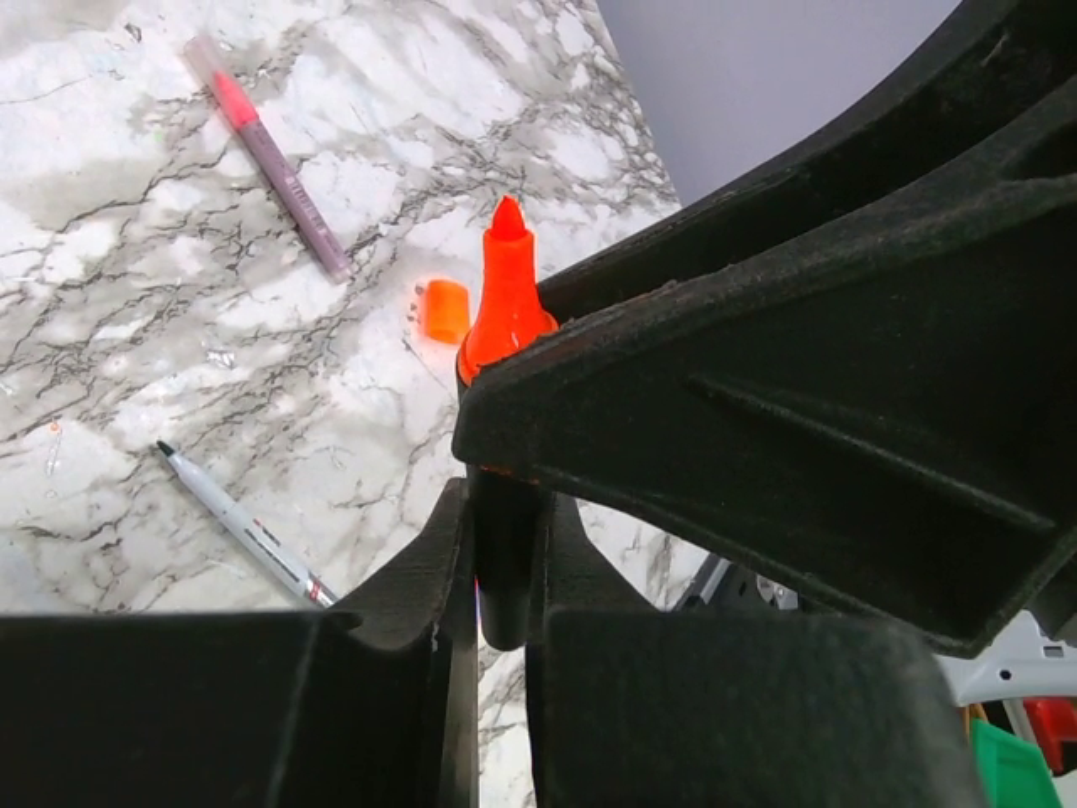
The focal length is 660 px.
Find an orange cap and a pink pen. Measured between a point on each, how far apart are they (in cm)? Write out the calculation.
Orange cap: pixel (443, 303), depth ≈ 36.4 cm
Pink pen: pixel (204, 54), depth ≈ 30.2 cm
Difference in the image plane ≈ 14.7 cm
Depth difference = 36.4 - 30.2 = 6.2 cm
Distance = √(difference in the image plane² + depth difference²) = √(14.7² + 6.2²) = 16.0 cm
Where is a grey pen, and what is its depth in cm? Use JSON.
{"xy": [253, 534], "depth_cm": 26.0}
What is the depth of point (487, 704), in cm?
9.6
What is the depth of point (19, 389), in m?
0.221
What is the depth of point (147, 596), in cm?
23.5
